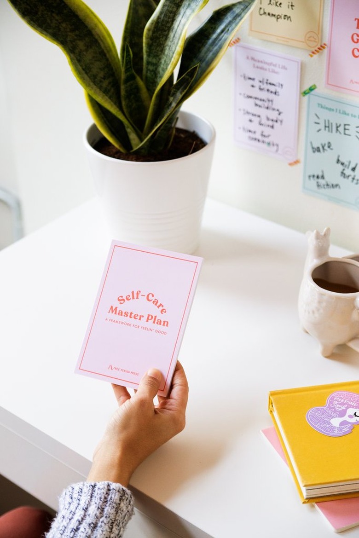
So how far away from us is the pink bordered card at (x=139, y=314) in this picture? The depth of the pink bordered card at (x=139, y=314) is 39.1 in.
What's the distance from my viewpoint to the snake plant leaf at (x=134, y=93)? The camera is separated from the snake plant leaf at (x=134, y=93) by 44.3 in.
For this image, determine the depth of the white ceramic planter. The range from the camera to the white ceramic planter is 44.1 in.
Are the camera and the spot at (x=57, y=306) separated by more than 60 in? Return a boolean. False
